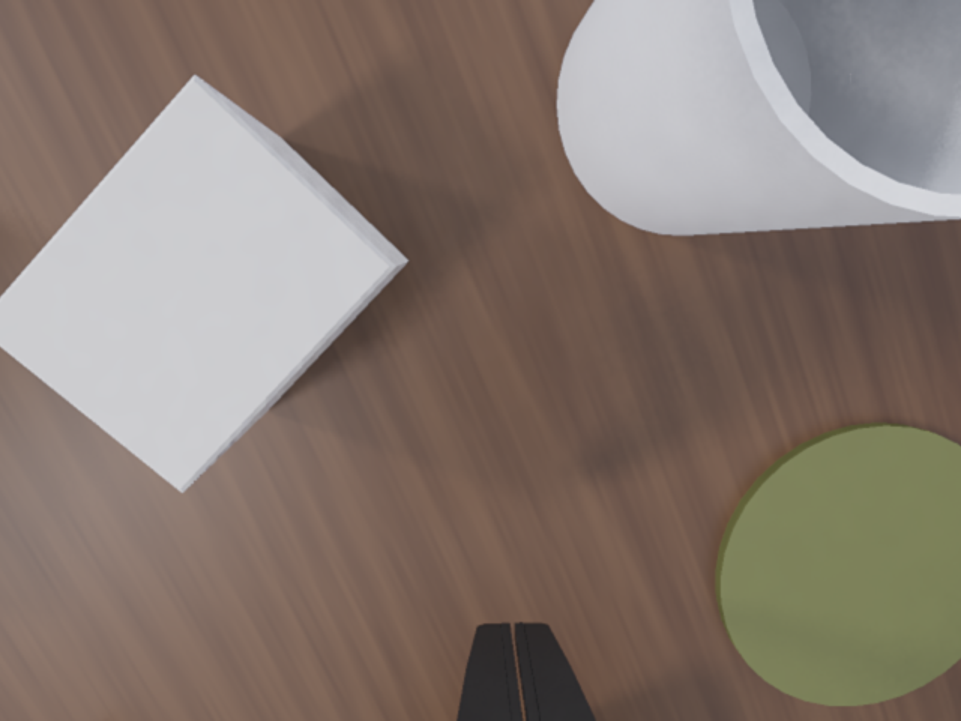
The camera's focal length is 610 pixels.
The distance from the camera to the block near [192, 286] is 119 mm.
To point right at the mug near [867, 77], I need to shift 92 mm to the right and 135 mm up.
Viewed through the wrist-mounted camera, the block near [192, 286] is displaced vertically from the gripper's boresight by 83 mm up.
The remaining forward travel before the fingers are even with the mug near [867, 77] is 26 mm.
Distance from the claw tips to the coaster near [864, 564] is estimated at 139 mm.
